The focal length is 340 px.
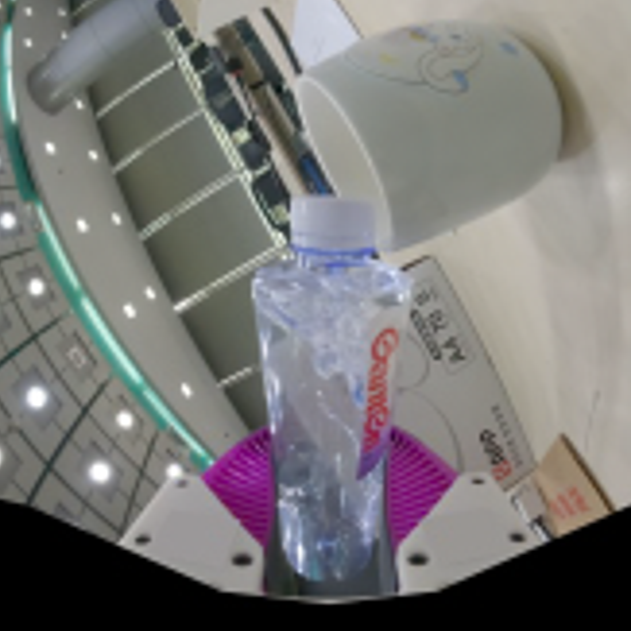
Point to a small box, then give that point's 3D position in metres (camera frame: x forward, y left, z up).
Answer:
(563, 478), at (0.253, -0.260, -0.181)

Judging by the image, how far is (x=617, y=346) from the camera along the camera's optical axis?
131mm

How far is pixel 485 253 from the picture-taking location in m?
0.25

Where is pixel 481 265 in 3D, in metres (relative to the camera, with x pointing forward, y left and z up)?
(0.266, -0.144, 0.042)

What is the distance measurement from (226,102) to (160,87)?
156.1cm

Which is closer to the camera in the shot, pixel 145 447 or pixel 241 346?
pixel 145 447

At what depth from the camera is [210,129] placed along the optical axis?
4.62 metres

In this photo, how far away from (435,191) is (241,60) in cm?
172.6

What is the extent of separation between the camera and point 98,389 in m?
2.58

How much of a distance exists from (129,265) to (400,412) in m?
4.71

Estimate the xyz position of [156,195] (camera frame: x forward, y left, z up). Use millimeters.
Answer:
(4752, 2571, 1879)

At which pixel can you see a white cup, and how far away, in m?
(447, 121), 0.085 m

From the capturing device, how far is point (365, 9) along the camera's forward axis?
0.559 ft

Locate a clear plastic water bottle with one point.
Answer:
(327,389)

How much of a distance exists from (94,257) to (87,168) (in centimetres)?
168.5

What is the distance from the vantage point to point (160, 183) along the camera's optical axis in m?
4.72

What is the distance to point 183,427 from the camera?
140.55 inches

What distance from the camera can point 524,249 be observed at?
0.629 ft

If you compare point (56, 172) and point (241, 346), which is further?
point (241, 346)

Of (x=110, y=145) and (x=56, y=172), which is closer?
(x=56, y=172)
